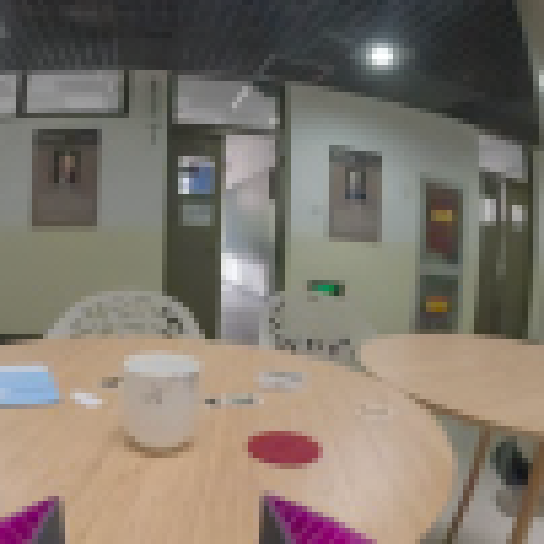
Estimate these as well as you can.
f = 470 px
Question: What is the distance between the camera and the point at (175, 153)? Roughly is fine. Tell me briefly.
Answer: It's roughly 4.3 m from the lens.

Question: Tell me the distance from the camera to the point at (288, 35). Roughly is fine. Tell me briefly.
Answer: About 3.2 m.

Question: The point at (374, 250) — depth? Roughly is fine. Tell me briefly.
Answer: Maybe 5.0 m.

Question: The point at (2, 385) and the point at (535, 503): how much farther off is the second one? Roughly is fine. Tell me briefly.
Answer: The gap is 0.1 m.

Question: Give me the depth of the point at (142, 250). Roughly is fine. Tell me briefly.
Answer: I'd estimate 4.2 m.

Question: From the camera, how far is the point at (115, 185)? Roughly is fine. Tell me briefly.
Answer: It's roughly 4.1 m from the lens.

